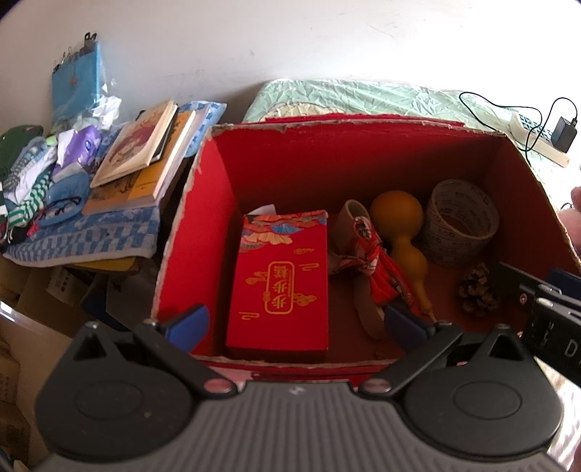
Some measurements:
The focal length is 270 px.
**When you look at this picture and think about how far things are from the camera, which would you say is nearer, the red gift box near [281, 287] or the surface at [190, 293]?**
the surface at [190, 293]

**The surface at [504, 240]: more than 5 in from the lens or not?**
yes

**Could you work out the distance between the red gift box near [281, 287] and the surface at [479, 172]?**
approximately 9 in

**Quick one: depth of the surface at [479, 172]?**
approximately 9 in

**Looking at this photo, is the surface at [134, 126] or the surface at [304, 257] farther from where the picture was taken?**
the surface at [134, 126]

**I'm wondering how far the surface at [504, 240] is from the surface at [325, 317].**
approximately 8 in

